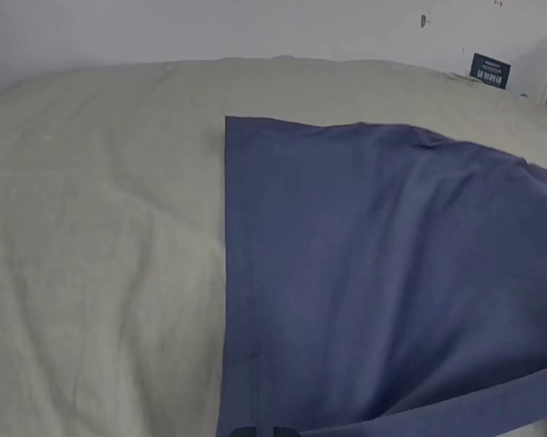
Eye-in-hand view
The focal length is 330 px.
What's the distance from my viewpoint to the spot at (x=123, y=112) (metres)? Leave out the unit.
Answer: 0.531
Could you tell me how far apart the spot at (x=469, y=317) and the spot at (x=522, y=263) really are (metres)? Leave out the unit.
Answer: 0.112
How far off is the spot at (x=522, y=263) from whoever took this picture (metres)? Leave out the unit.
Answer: 0.271
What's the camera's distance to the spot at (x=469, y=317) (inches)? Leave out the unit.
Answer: 8.8
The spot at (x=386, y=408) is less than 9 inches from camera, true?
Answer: yes
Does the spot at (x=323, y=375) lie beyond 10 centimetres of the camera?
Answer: yes
